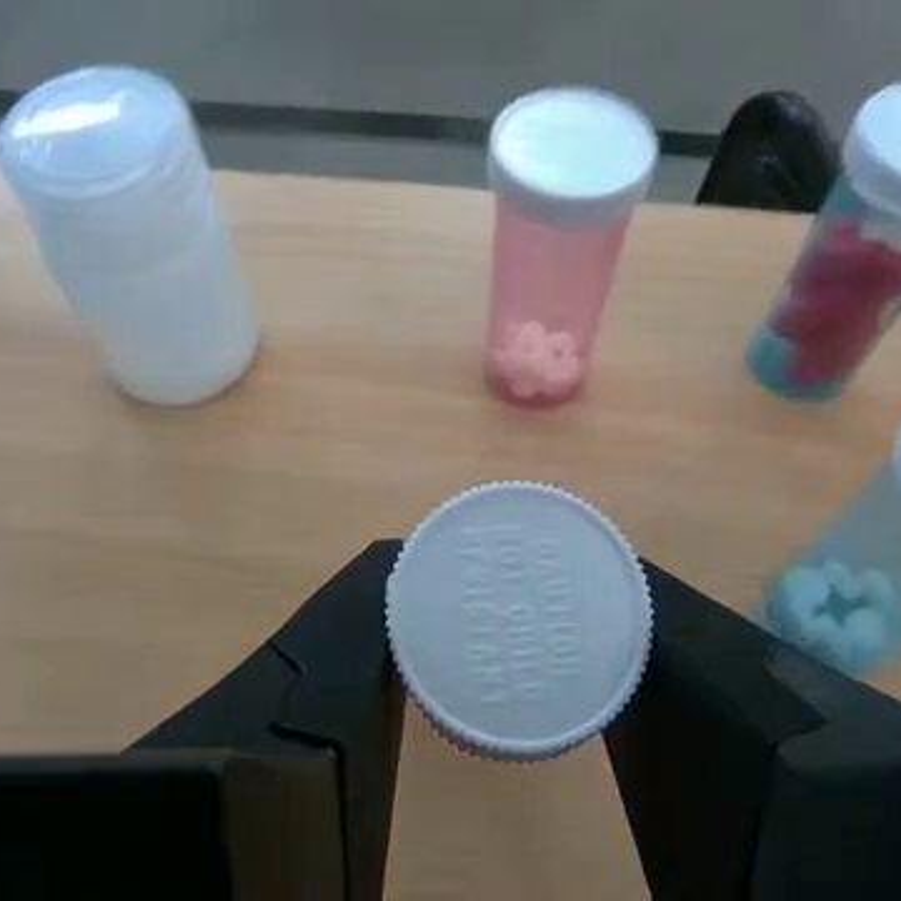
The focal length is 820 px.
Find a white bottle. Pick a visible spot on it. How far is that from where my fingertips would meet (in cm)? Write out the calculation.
Where the fingertips would meet: pixel (516, 584), depth: about 10.9 cm
White bottle: pixel (128, 239), depth: about 13.8 cm
Ahead = object depth - fingertip depth = 13.8 - 10.9 = 2.9 cm
Right of the fingertips: about -6.3 cm
Down from the fingertips: about -5.4 cm
Straight-line distance = sqrt(ahead^2 + right^2 + down^2) = sqrt(2.9^2 + (-6.3)^2 + (-5.4)^2) = 8.8 cm
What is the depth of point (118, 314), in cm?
15.3
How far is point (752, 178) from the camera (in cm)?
25.4
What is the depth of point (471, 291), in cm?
19.4
